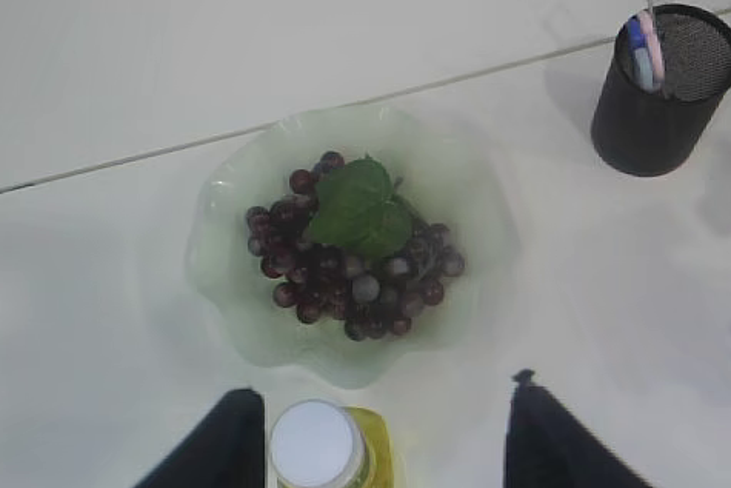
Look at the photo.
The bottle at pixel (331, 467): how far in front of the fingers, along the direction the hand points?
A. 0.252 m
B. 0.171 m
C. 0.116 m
B

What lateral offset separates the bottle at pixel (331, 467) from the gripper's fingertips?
Left by 0.020 m

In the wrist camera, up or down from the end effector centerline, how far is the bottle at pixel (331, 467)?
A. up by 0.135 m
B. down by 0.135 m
B

